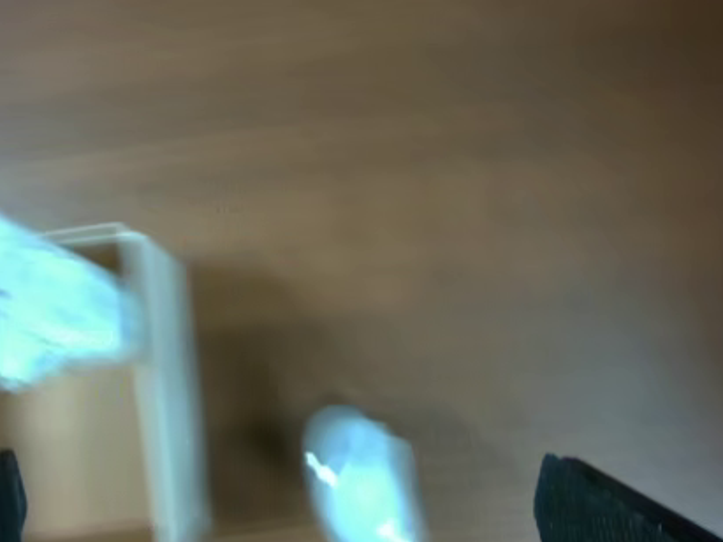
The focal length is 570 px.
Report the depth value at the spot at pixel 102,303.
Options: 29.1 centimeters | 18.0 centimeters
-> 29.1 centimeters
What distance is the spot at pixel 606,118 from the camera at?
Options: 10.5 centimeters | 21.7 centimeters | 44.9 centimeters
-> 44.9 centimeters
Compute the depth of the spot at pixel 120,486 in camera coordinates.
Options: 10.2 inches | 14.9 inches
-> 14.9 inches
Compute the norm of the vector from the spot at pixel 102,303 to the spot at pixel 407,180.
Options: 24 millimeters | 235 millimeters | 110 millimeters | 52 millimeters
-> 235 millimeters
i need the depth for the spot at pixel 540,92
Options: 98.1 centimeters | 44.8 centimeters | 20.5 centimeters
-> 44.8 centimeters
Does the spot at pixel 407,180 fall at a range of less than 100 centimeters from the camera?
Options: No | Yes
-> Yes
